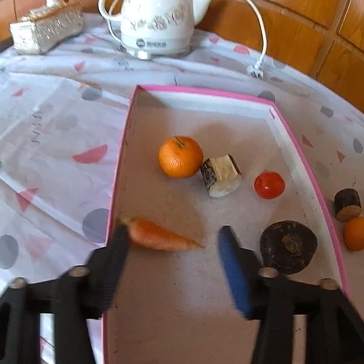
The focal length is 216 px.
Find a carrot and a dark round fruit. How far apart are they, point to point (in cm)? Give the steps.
Carrot: pixel (161, 235), depth ≈ 14.9 cm
Dark round fruit: pixel (288, 246), depth ≈ 14.4 cm
Gap in the image plane ≈ 9.9 cm
Depth gap = 14.9 − 14.4 = 0.5 cm
Straight-line distance = √(gap in the image plane² + depth gap²) = √(9.9² + 0.5²) = 9.9 cm
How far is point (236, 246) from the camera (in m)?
0.092
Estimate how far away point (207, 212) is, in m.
0.183
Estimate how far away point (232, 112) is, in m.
0.276
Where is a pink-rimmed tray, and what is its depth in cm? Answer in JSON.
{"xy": [201, 91], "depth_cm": 26.1}
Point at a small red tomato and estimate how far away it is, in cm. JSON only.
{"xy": [269, 185], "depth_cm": 18.3}
